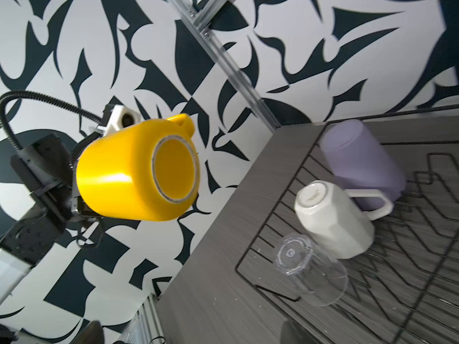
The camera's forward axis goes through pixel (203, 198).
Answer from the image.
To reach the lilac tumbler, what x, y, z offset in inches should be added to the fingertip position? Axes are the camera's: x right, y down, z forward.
(9.6, -3.7, 9.3)
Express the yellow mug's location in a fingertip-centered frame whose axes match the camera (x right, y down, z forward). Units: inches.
(-1.8, -2.8, 3.2)
